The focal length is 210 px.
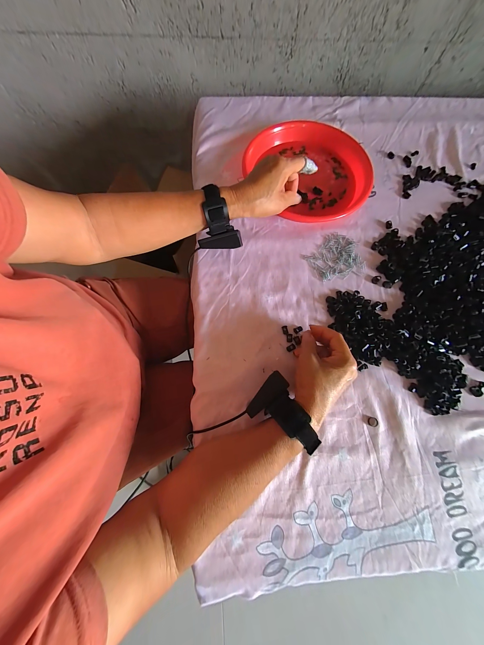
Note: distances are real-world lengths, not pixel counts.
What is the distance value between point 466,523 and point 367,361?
0.776 feet

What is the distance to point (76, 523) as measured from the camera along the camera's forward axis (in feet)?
0.613

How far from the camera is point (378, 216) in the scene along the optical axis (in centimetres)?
42.3

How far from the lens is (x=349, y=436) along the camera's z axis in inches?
12.36

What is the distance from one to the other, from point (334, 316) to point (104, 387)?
0.355 metres

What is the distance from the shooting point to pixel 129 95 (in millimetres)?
636

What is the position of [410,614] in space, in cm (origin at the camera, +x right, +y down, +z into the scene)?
(50.8, 88.1, 63.6)

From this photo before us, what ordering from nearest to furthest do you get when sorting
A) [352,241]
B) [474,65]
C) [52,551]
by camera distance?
[52,551], [352,241], [474,65]

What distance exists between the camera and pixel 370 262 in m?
0.394

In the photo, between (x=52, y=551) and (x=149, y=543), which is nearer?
(x=52, y=551)

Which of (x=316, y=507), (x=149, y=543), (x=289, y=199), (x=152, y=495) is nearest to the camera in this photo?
(x=149, y=543)

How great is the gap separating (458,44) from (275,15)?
51.9 centimetres

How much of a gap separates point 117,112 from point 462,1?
952 millimetres

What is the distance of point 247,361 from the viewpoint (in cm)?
33.5

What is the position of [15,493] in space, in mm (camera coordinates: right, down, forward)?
(-164, 124, 153)

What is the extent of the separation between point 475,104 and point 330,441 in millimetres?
863

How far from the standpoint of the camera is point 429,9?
0.522 metres

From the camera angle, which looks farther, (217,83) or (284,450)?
(217,83)

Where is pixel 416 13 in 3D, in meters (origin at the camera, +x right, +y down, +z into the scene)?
(0.436, -0.775, 0.529)

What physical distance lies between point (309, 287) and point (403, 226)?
236 mm

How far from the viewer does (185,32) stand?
0.529 metres

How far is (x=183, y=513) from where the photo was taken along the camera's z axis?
22.8cm

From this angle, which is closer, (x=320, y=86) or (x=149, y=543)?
(x=149, y=543)
